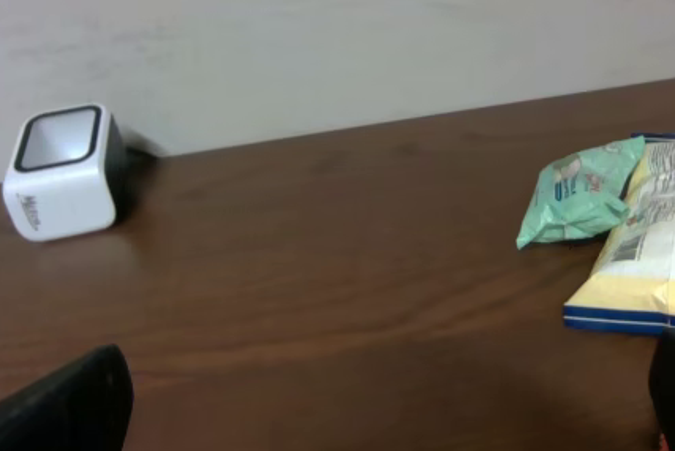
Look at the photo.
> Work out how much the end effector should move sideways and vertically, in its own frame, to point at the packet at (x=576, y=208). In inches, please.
Move 5.5in to the right and 3.5in down.
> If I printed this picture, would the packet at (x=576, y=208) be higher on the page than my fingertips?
Yes.
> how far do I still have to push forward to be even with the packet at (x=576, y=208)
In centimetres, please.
About 26.2cm.
